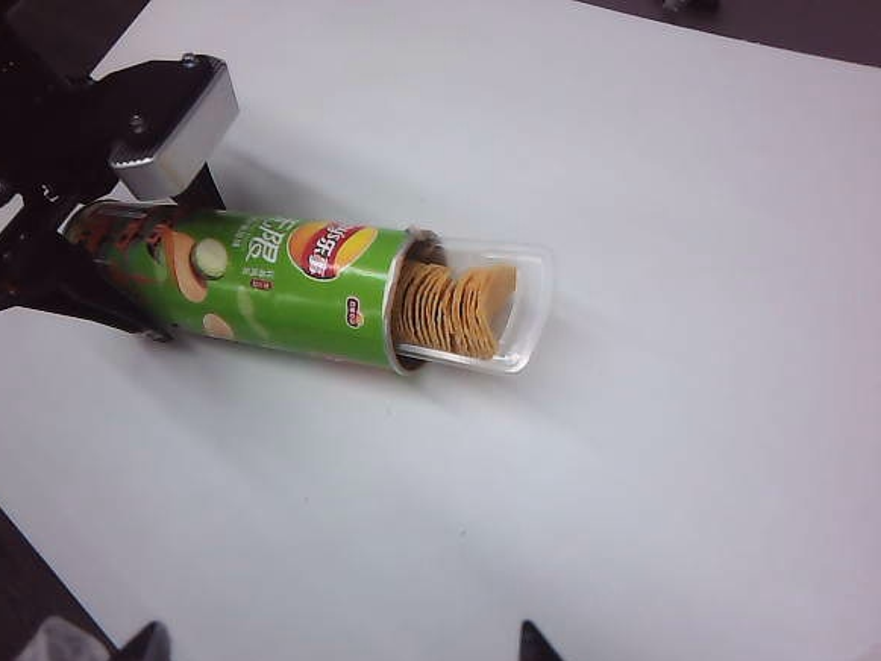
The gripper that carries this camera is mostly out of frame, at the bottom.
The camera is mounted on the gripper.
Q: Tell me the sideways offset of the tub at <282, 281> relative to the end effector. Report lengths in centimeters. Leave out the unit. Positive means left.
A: +5
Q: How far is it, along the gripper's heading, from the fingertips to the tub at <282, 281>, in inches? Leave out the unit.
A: 9
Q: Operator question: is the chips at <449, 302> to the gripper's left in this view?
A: no
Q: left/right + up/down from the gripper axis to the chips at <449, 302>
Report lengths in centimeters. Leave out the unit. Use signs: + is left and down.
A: -2, +5
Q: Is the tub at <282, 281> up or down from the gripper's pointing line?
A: down
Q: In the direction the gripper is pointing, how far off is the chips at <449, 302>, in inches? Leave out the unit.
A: 8
